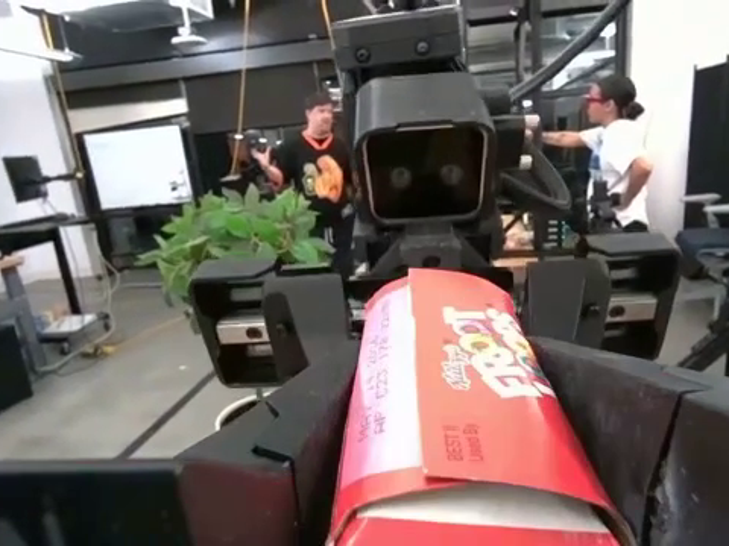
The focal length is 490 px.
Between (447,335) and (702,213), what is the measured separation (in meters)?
4.053

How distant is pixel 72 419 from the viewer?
254.2 centimetres

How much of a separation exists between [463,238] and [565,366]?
4.69 inches

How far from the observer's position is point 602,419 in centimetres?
6.8

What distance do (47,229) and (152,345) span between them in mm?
976

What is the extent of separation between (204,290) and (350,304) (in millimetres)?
57

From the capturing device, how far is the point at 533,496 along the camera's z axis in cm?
6.5

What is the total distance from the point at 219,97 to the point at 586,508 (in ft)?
12.919

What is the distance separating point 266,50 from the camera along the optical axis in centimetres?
354.6

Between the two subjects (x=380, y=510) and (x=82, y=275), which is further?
(x=82, y=275)

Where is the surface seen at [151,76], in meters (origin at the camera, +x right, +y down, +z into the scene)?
(-1.535, -1.418, 3.632)

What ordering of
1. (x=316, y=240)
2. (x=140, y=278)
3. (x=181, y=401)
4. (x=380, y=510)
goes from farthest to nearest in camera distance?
(x=140, y=278)
(x=181, y=401)
(x=316, y=240)
(x=380, y=510)

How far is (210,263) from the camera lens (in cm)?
20.5

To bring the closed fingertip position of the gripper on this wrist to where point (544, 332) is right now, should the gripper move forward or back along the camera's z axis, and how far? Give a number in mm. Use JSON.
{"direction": "forward", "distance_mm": 56}

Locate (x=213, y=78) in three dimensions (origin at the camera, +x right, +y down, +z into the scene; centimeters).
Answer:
(-108.3, -140.3, 360.1)

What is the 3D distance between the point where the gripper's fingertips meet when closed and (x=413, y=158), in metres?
0.096

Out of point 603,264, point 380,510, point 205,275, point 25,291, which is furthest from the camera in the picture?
point 25,291

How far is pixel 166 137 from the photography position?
3.566m

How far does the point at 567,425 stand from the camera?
76mm

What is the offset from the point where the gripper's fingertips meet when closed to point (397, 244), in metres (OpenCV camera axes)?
(-0.004, -0.031, 0.085)

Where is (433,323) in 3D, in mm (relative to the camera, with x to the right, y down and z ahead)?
(14, 10, 99)

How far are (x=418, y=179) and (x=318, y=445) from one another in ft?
0.451

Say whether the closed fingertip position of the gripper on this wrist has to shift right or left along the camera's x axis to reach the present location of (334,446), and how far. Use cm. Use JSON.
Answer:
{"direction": "left", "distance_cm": 2.2}

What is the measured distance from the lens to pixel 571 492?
0.207 ft

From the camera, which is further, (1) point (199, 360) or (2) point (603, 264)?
(1) point (199, 360)

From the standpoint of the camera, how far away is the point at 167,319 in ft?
12.899

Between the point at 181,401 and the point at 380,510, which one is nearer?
the point at 380,510
